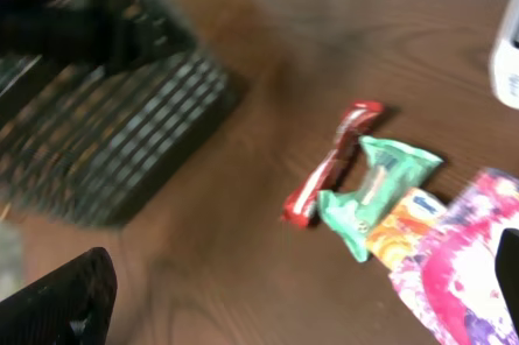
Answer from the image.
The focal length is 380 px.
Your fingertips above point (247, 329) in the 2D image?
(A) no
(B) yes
(B)
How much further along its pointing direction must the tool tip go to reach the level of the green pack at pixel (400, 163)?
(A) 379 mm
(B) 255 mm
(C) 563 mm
(B)
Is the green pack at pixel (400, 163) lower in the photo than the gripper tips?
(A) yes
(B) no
(B)
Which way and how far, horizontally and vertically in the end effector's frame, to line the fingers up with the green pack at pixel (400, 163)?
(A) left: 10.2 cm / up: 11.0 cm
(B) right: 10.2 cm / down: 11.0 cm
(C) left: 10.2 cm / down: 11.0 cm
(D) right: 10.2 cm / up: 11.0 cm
(B)
